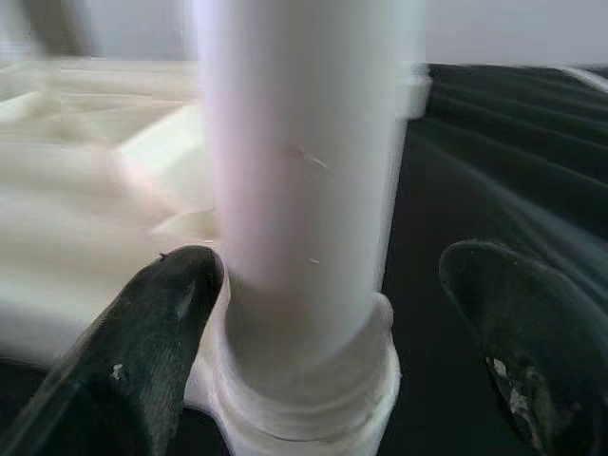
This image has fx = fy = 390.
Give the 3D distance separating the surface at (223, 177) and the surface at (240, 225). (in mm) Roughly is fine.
10 mm
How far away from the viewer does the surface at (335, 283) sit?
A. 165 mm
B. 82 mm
B.
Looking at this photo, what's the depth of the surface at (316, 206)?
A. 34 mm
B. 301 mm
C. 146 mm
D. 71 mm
D.
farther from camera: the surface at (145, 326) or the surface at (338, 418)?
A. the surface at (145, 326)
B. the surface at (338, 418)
B.
